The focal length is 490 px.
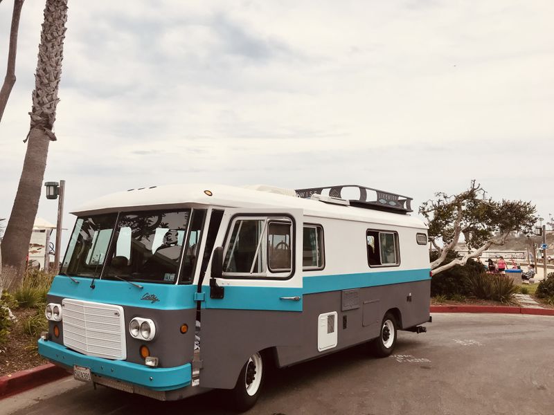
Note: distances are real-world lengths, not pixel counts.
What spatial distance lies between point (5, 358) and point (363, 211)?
577cm

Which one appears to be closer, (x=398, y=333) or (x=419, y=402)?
(x=419, y=402)

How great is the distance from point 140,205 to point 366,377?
4.22 m

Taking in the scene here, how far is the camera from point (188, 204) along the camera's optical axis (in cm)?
524

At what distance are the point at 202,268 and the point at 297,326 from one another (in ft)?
4.83

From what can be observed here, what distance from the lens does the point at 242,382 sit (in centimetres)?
554

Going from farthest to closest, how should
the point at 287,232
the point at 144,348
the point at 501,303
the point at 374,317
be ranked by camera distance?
the point at 501,303 → the point at 374,317 → the point at 287,232 → the point at 144,348

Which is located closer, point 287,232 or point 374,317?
point 287,232

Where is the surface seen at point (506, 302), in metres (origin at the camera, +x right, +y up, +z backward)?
(7.38, -3.06, -15.86)

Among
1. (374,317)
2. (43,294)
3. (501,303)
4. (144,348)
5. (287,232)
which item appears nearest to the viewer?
(144,348)

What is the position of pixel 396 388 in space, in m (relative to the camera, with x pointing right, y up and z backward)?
(1.64, -2.49, -6.79)

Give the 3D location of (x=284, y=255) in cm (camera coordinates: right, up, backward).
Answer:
(9, -57, -580)

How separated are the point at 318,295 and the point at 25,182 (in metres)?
7.72

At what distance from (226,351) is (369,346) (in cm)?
401

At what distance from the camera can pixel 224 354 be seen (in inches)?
206

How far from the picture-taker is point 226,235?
543 cm

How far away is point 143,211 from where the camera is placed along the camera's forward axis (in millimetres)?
5586

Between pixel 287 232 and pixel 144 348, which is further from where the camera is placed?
pixel 287 232

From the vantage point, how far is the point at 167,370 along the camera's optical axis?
4758 millimetres

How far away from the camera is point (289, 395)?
6.30 m

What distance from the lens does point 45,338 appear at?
5.96m

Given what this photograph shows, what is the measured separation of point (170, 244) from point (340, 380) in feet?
11.5

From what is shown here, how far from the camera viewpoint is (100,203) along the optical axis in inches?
235
